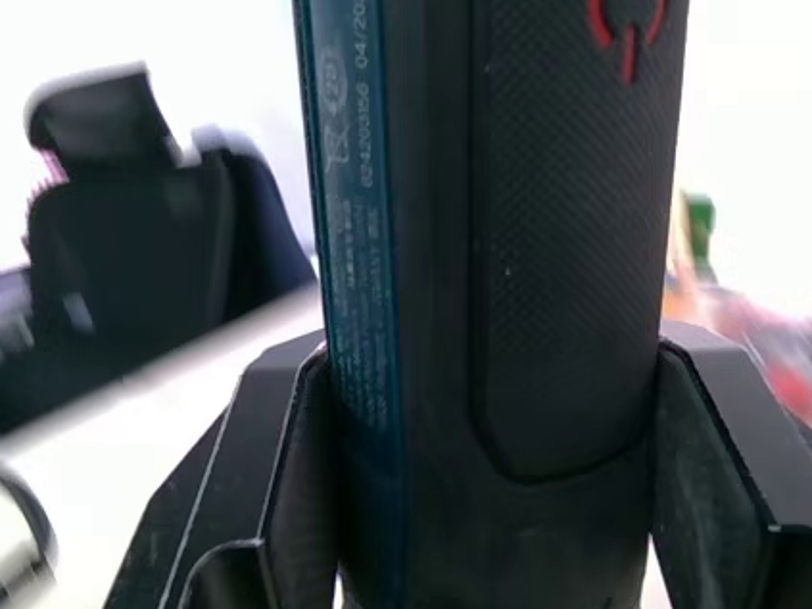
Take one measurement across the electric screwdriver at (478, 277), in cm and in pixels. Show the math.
True span ≈ 3.4 cm
Edge pixels: (323, 277), (663, 277)
Apparent span = 663 − 323 = 340 px
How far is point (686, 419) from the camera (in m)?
0.074
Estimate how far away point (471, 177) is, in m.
0.063
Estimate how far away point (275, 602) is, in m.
0.061
